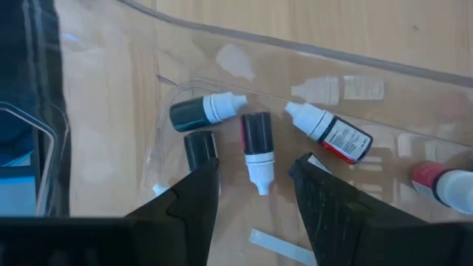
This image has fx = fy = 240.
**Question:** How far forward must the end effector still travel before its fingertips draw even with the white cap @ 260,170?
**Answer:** 2.5cm

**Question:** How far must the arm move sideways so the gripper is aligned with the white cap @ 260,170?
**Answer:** Right 0.4cm

